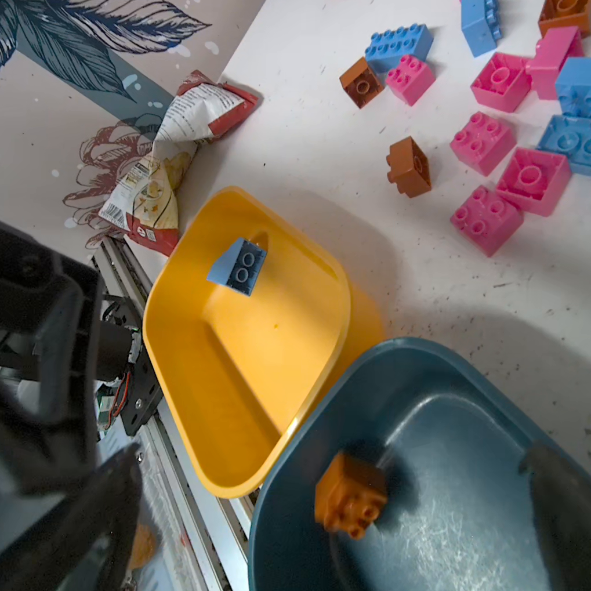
Question: Let me know whether the brown-orange studded plastic brick at x=351, y=499 exceeds 2cm in width. Write 1 for yes and 0 for no.
Answer: 1

Question: How wide is the pink brick at x=486, y=221, so I know how far to open the claw?
Answer: Around 3.5cm

Question: Pick the farther one: the pink brick at x=486, y=221 or the yellow plastic tray.
Answer: The yellow plastic tray

Question: What's the 3D distance the pink brick at x=486, y=221 to the yellow plastic tray at x=251, y=358?
Answer: Around 23.8cm

